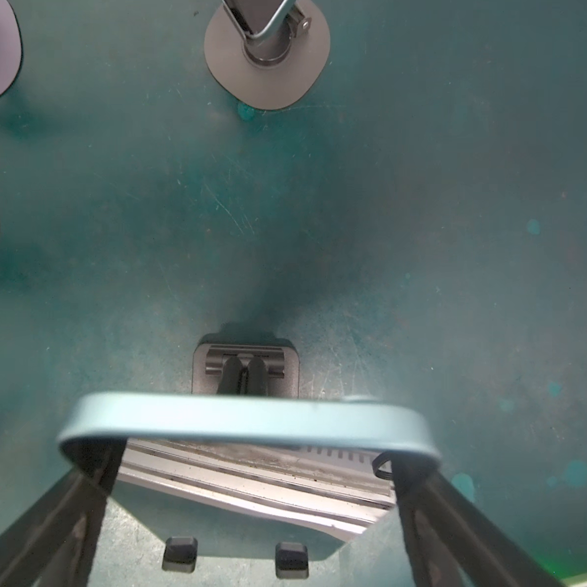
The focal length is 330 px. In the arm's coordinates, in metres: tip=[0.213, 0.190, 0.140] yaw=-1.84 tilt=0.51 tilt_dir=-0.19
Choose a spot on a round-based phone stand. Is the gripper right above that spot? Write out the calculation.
Round-based phone stand: pixel (267, 88)
Spot straight below the gripper: (257, 371)
Error right in the image ≈ 0.006 m
Error up in the image ≈ 0.184 m
Image right, in the arm's axes = (cos(yaw), sin(yaw)) = (cos(-1.84), sin(-1.84)) = (-0.266, -0.964)
Image up, in the arm's axes = (-sin(yaw), cos(yaw)) = (0.964, -0.266)
Move = error right · image right + error up · image up = 0.006 · (-0.266, -0.964) + 0.184 · (0.964, -0.266) = (0.176, -0.055) m
Goal = tip + move = (0.213, 0.190) + (0.176, -0.055) = (0.389, 0.135) m
Distance to move = √(0.176² + (-0.055)²) = 0.184 m
Lined up (within 0.02 m)? 0.184 ≥ 0.02, so no
